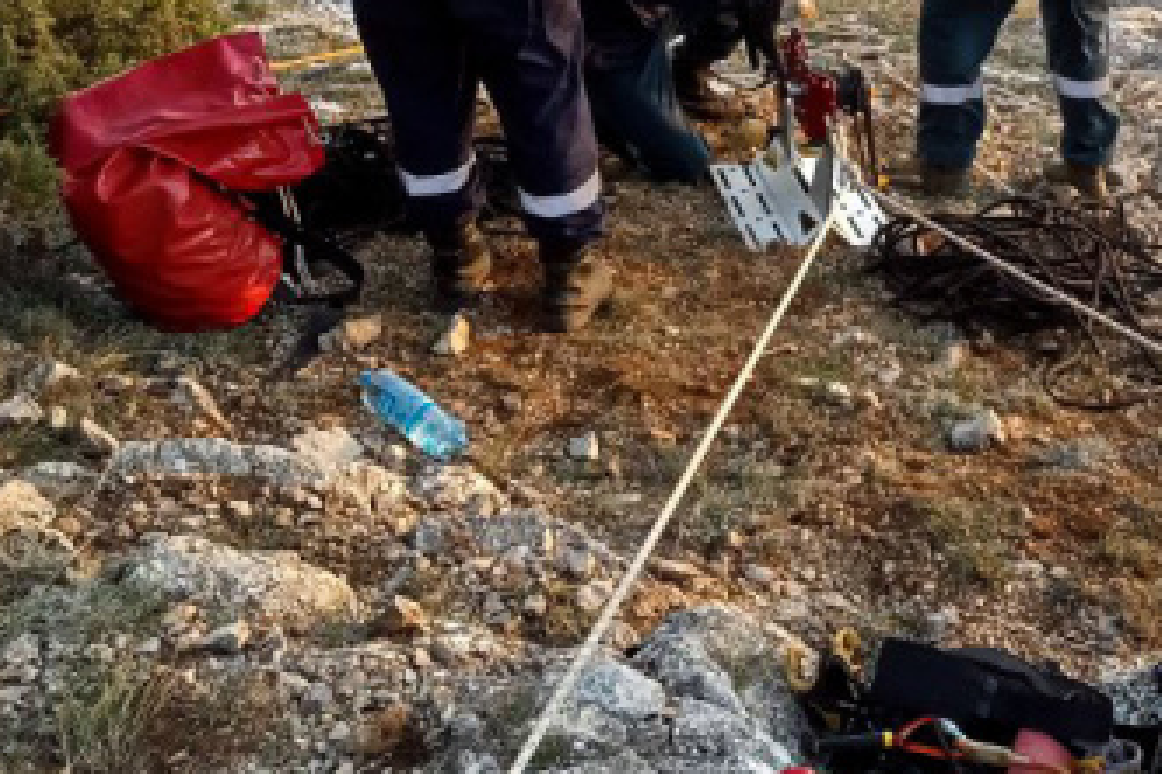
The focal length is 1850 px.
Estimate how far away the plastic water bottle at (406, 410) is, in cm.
492.6
